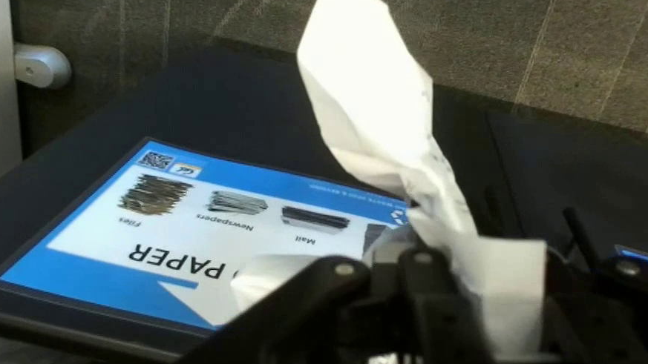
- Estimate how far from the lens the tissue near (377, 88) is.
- 0.150 m
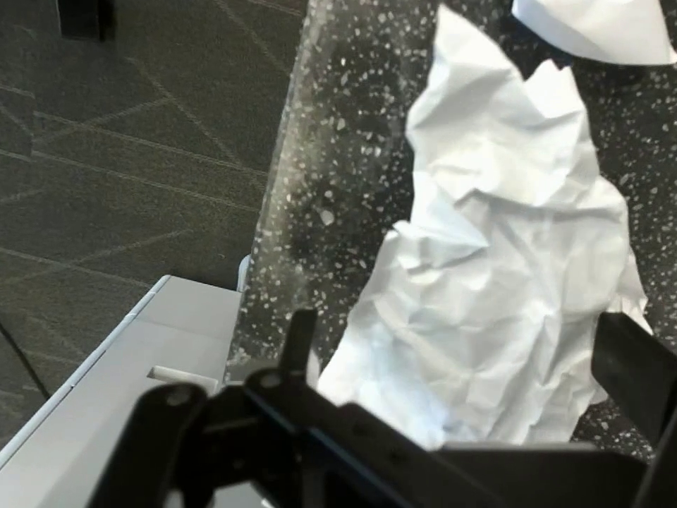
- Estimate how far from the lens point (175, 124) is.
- 1.027 m
